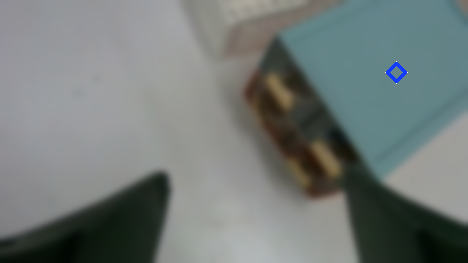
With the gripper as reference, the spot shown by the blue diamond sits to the right.
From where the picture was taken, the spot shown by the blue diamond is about 33.7 centimeters away.
